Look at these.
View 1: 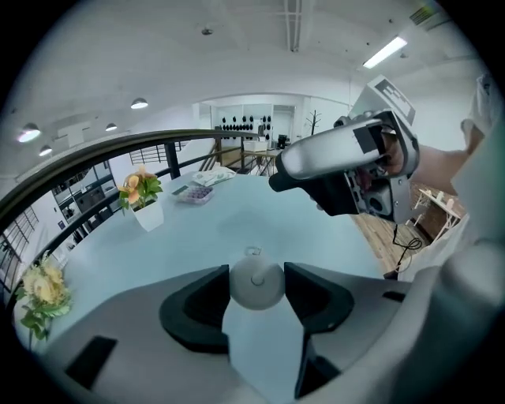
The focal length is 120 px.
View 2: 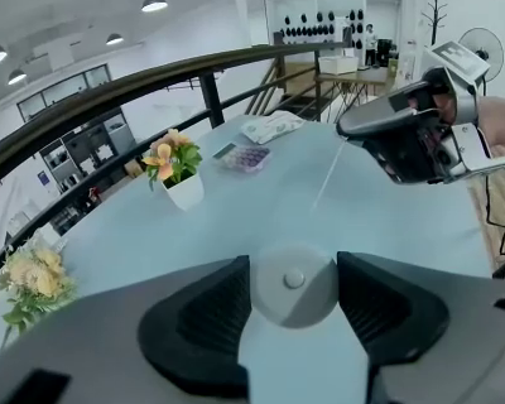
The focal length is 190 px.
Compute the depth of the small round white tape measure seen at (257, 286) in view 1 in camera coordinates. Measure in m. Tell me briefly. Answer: Estimated at 0.083 m.
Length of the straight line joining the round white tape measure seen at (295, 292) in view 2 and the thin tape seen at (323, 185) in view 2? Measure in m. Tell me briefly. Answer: The distance is about 0.312 m.
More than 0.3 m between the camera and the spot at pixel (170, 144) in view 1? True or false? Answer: true
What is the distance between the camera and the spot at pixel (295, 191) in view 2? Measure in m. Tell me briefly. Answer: It's 0.377 m away.
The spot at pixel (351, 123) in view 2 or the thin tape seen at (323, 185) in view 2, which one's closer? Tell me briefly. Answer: The spot at pixel (351, 123) in view 2 sits closer.
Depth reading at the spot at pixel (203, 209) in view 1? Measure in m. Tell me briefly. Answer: 0.337 m, roughly.
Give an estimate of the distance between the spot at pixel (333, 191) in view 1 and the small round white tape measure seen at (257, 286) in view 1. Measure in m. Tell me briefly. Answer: roughly 0.137 m
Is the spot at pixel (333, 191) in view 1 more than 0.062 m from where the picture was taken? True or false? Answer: true
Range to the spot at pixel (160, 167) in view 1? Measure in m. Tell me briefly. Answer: Approximately 3.785 m.
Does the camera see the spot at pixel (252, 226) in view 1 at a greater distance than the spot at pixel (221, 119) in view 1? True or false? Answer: false
